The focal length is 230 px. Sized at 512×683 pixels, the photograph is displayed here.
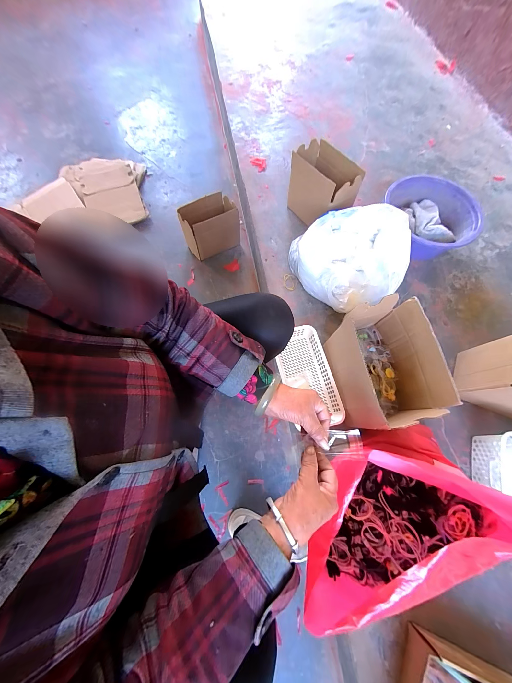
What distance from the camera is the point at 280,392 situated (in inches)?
13.87

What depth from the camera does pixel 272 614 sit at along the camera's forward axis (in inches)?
9.60

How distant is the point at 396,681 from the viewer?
1.460 ft

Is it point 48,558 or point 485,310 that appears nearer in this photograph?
point 48,558

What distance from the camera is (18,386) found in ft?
0.451

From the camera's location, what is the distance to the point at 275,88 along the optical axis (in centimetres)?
109.5

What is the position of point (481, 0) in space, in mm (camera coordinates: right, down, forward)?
(947, -1435, 968)

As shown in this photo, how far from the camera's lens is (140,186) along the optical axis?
1.164 metres

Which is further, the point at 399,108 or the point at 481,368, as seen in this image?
the point at 399,108

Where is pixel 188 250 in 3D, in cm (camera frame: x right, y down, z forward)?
(-30.4, -41.0, 103.4)

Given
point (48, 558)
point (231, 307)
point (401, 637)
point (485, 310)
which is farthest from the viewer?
point (485, 310)

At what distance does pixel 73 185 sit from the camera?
1130 millimetres

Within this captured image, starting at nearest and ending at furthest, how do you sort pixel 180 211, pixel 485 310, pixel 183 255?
pixel 485 310, pixel 180 211, pixel 183 255

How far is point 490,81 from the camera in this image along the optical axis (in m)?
1.023

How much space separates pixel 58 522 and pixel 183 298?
0.267 m

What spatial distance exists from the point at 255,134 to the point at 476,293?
42.61 inches

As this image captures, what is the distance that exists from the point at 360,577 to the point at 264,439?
0.385 meters

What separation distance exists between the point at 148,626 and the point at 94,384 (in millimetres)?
254

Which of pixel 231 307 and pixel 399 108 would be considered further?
pixel 399 108

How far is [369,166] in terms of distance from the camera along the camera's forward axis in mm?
917

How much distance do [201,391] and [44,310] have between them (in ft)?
1.053

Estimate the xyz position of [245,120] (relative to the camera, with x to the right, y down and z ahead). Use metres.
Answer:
(-0.049, -1.021, 1.066)

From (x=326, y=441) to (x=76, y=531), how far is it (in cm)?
29.6
